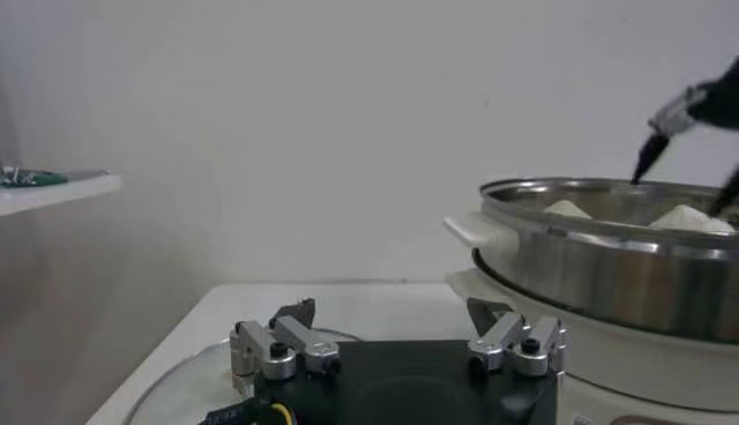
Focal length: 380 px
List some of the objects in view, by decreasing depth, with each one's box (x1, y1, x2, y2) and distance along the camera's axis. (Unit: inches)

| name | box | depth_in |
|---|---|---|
| green packet | [0, 167, 69, 188] | 17.6 |
| white shelf | [0, 174, 122, 216] | 15.2 |
| silver metal steamer pot | [476, 178, 739, 344] | 10.6 |
| white electric cooker | [445, 179, 739, 425] | 10.0 |

